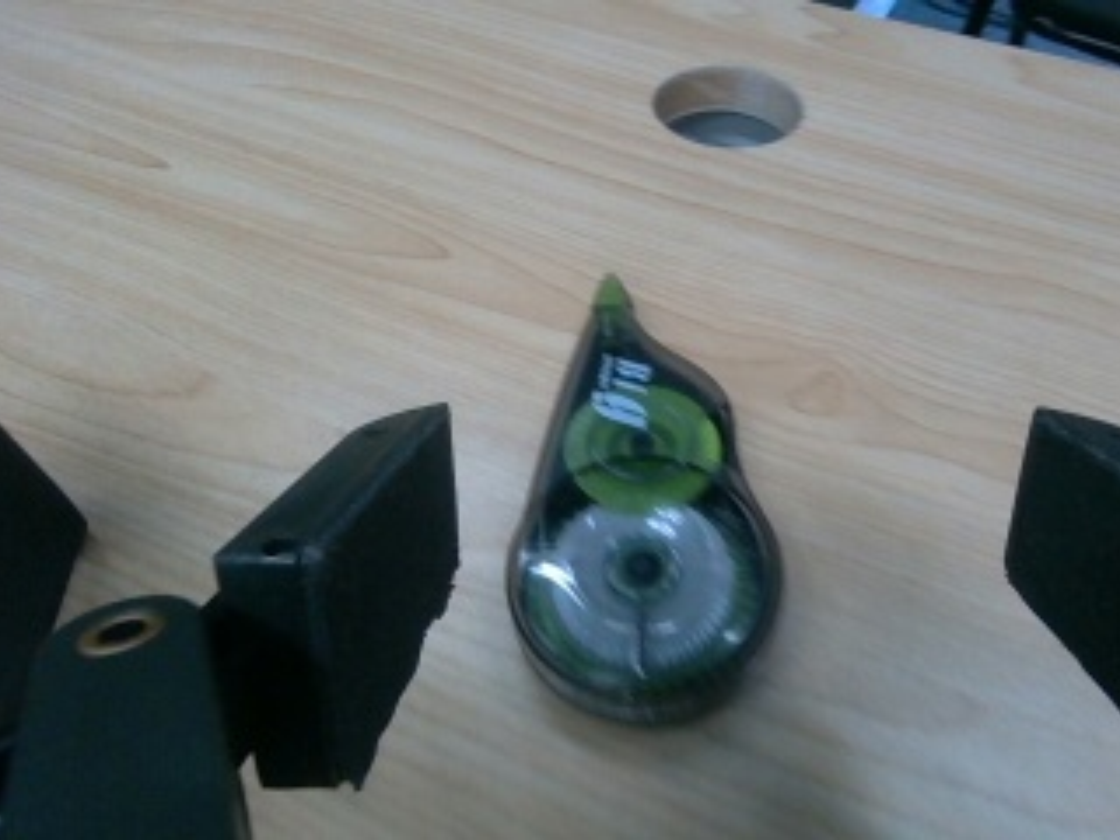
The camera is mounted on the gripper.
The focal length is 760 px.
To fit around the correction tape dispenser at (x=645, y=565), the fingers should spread 0.05 m.
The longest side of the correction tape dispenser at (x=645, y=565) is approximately 0.07 m.
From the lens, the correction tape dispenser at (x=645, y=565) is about 0.13 m away.
